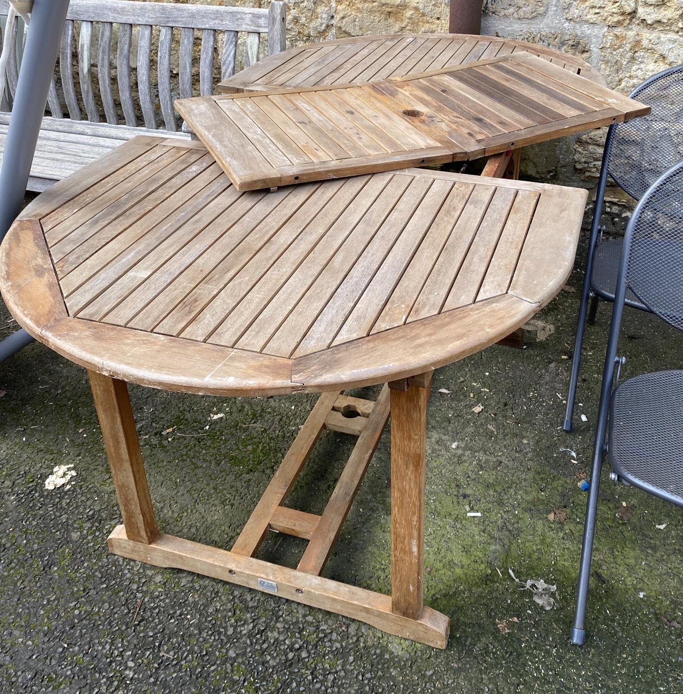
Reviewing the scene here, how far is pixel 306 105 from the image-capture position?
2201 mm

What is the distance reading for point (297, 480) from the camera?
2326mm

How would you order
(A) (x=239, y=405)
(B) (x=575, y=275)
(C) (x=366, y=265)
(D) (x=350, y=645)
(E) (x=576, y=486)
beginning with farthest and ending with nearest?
(B) (x=575, y=275) → (A) (x=239, y=405) → (E) (x=576, y=486) → (D) (x=350, y=645) → (C) (x=366, y=265)

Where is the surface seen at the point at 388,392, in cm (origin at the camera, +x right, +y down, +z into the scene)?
(18, 17, 251)

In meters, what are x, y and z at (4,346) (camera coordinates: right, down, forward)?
(-1.32, 0.00, 2.56)

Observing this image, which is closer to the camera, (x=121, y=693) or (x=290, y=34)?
(x=121, y=693)

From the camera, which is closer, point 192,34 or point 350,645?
point 350,645

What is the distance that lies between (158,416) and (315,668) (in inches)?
48.2

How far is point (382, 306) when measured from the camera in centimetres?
135

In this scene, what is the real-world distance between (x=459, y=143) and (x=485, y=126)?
18 cm

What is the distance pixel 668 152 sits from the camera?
7.26ft

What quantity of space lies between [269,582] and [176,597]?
0.29m

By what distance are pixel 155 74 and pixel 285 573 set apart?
3151 mm

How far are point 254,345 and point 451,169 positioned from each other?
2.39 m

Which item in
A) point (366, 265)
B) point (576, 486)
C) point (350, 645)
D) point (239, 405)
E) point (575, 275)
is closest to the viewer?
point (366, 265)

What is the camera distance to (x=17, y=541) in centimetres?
208

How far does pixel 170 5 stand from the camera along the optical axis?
3055 millimetres

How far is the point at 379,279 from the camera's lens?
1.44m

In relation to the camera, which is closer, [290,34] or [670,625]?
[670,625]

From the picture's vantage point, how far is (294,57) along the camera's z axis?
2.80m

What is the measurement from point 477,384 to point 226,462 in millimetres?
1064

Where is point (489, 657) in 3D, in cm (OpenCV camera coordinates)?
(39, 82, 173)

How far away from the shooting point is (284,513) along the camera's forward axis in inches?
81.4
